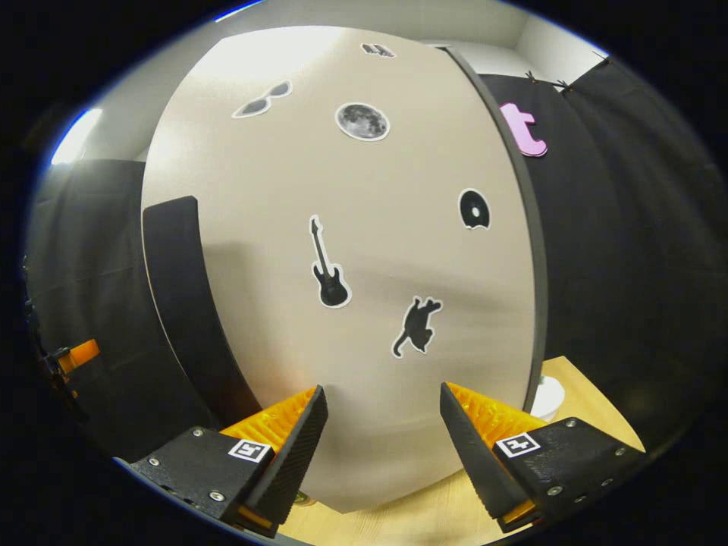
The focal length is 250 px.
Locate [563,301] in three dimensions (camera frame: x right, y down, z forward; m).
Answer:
(0.754, 0.118, 0.692)

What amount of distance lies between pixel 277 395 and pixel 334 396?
0.127 feet

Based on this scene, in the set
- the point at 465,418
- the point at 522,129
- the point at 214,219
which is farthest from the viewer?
the point at 522,129

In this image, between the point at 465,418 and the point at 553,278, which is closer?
the point at 465,418

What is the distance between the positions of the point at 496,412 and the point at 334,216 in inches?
6.00

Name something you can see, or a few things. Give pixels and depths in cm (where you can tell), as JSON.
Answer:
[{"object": "disc", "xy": [474, 210]}, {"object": "moon", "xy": [362, 121]}, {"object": "cabinet door", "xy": [346, 265], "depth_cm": 14.8}, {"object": "cat", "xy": [417, 325]}]

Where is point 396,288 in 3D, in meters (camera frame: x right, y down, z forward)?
(0.021, 0.012, 0.160)

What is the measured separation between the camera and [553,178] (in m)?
0.645

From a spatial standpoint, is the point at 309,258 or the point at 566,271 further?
the point at 566,271

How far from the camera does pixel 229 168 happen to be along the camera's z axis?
0.122 meters

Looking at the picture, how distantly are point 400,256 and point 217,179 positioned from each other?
13.3 cm

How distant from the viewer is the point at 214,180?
0.120m

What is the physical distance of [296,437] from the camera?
80 millimetres

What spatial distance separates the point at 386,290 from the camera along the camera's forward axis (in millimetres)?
157

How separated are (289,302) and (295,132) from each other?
0.127 meters

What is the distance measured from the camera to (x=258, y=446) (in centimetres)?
6.4

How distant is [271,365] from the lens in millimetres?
133

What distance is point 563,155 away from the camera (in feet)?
1.995
